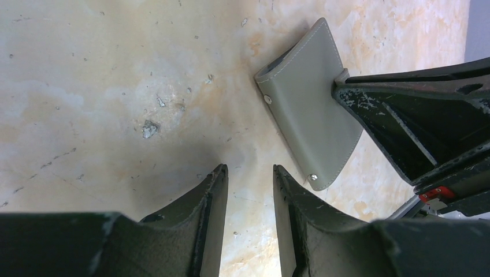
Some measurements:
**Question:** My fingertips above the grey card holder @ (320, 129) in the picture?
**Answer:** no

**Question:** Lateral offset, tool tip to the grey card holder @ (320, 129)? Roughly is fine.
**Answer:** 5 cm right

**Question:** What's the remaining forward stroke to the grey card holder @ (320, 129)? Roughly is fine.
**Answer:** roughly 4 cm

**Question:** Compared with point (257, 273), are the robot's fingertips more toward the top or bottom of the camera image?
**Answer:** top

